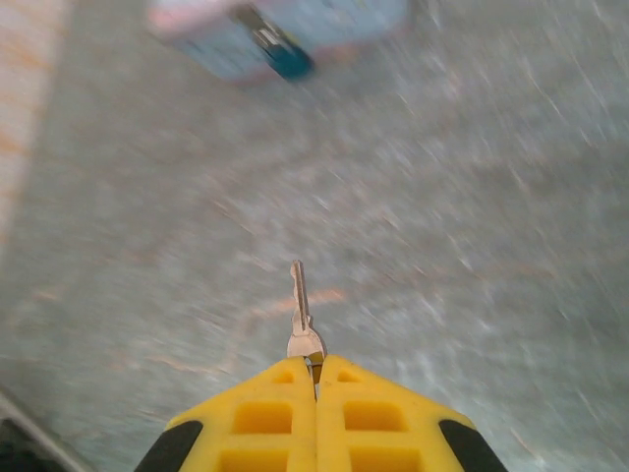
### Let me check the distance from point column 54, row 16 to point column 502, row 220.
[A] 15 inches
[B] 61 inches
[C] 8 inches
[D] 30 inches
[D]

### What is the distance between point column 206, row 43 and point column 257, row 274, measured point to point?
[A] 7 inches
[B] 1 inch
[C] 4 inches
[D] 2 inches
[A]

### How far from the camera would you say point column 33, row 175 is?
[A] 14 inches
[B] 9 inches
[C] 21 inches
[C]

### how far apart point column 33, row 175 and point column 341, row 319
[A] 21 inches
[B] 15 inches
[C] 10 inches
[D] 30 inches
[A]

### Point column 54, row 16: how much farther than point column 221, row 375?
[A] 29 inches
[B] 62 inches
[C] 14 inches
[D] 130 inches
[C]

